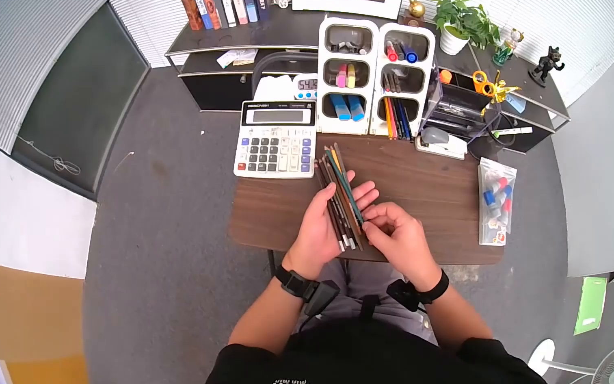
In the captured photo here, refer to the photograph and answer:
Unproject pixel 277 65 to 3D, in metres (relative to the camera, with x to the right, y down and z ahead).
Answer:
(-0.142, -0.583, 1.054)

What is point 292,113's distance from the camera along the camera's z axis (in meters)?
0.497

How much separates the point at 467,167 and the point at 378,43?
32.9cm

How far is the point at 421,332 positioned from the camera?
1.672 ft

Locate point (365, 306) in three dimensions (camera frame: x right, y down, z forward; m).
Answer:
(0.132, 0.265, 0.525)

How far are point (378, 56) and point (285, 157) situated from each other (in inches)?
10.17

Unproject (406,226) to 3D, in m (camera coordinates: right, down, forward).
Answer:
(0.154, 0.055, 0.367)

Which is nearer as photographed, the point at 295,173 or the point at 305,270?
the point at 305,270

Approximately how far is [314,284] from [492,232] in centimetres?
38.7

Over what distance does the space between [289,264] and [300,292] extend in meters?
0.052

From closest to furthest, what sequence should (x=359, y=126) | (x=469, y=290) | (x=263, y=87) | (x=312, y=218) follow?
(x=312, y=218) → (x=359, y=126) → (x=263, y=87) → (x=469, y=290)

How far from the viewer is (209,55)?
42.81 inches

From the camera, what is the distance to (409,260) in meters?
0.353

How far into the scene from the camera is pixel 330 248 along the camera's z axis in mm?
413

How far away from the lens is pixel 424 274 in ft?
1.125

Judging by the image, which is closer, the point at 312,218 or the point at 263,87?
the point at 312,218

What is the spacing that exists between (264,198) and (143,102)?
169.7 cm

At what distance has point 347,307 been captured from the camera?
0.555 meters

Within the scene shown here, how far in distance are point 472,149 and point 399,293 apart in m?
0.377

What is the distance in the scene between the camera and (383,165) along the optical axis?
0.483m

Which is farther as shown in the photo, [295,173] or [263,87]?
[263,87]

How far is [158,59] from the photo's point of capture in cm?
149.1

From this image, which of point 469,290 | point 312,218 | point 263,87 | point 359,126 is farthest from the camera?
point 469,290
